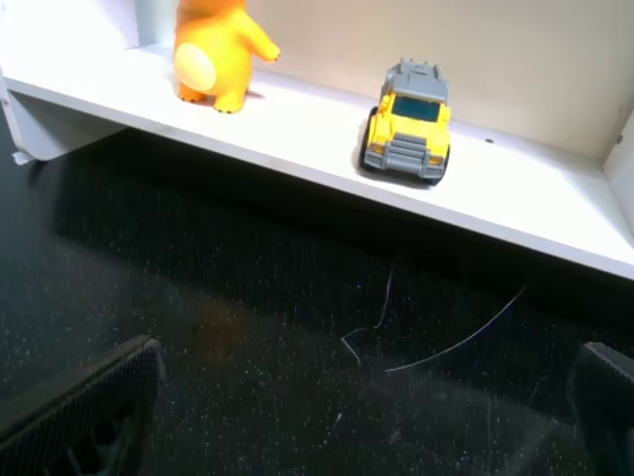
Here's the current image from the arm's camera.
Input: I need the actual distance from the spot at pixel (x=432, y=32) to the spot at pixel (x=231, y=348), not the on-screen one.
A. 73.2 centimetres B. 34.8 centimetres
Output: B.
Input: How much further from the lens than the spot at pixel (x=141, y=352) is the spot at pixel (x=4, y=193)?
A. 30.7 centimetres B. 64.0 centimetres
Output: A.
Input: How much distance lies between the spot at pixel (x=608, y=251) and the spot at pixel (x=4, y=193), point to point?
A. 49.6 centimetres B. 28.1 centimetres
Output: A.
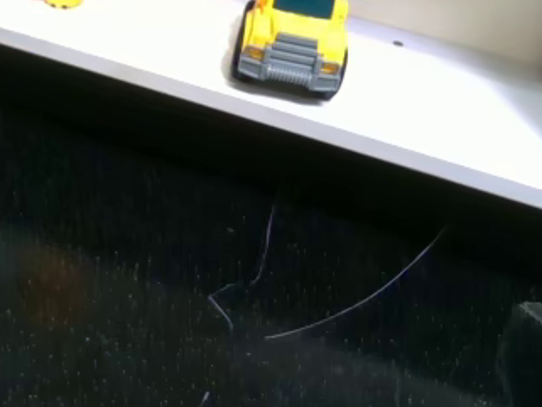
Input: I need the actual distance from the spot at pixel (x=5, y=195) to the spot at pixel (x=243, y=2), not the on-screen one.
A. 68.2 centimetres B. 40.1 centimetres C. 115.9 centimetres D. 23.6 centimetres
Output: D.
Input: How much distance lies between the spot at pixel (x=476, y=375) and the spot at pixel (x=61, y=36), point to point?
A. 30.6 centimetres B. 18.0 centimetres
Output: A.
